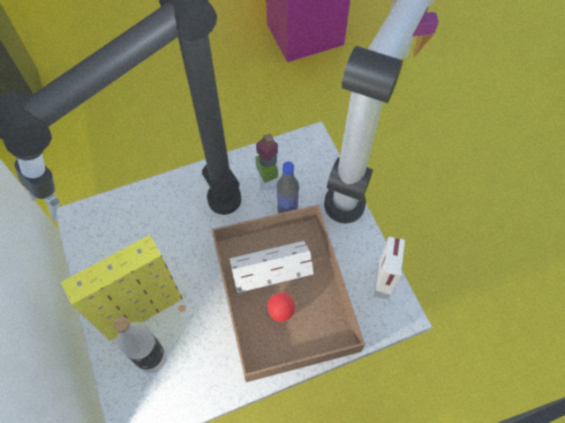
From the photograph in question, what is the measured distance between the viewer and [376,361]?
2219 mm

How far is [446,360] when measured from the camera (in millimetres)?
2221

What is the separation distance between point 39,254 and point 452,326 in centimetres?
162.5

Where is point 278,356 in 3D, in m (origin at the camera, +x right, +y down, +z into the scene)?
(-0.010, 0.366, 1.398)

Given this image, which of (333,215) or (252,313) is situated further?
(333,215)

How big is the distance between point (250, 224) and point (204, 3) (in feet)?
2.241

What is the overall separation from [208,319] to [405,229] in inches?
51.28

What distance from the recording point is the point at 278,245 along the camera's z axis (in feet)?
5.059

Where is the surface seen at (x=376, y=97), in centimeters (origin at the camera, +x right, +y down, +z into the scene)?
(18.8, -22.8, 110.8)

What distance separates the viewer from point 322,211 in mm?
1596

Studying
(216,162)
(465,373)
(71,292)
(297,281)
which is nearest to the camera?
(71,292)

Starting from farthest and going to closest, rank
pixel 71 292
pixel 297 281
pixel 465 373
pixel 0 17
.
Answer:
1. pixel 0 17
2. pixel 465 373
3. pixel 297 281
4. pixel 71 292

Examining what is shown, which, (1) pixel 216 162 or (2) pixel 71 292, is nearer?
(2) pixel 71 292

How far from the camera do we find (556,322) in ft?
7.531

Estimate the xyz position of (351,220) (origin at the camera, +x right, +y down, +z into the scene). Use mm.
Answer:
(195, 26, 1561)

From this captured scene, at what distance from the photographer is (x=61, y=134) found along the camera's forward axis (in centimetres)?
273.9

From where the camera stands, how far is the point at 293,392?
2.164 m

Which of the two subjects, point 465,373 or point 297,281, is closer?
point 297,281

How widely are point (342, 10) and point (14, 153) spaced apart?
219.4 cm

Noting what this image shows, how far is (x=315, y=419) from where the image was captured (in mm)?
2118

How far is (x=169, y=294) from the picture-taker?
139.9cm

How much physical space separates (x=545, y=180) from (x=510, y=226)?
323 mm

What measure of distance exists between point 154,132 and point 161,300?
1515 mm
